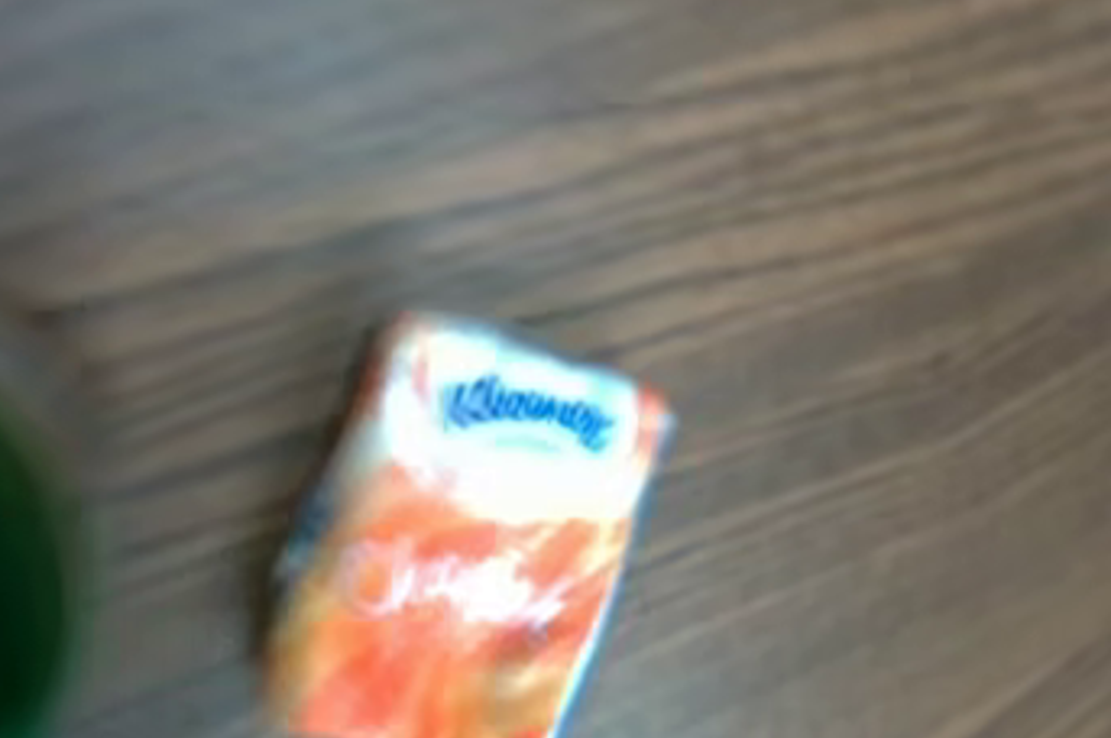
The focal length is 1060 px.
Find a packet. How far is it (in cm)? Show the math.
Position in the image: (461, 538)
Opposite edges: (313, 502), (608, 610)
Apparent size = √((608 − 313)² + (610 − 502)²) = 314 px
Physical size ≈ 5.3 cm
Distance from the camera = focal length × physical size / apparent size = 1060 × 5.3 / 314 = 17.9 cm
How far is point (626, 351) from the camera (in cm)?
20.8
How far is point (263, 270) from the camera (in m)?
0.178
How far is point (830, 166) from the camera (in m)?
0.219
